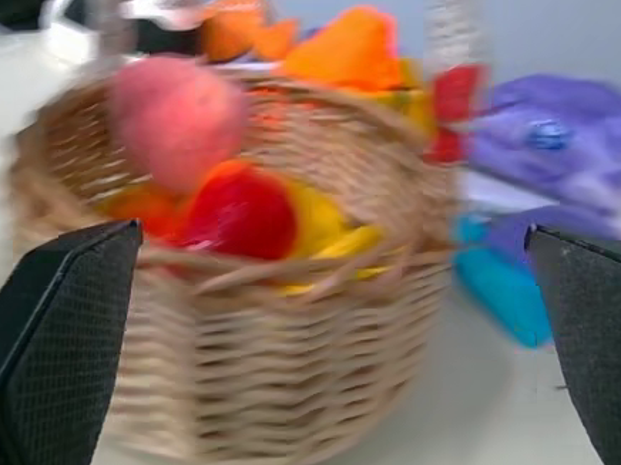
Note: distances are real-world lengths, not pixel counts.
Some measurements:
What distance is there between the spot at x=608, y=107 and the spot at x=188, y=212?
approx 0.342 metres
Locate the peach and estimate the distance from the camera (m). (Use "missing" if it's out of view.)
x=178, y=120, 0.282 metres
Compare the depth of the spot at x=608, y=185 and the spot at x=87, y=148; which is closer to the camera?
It looks like the spot at x=87, y=148 is nearer.
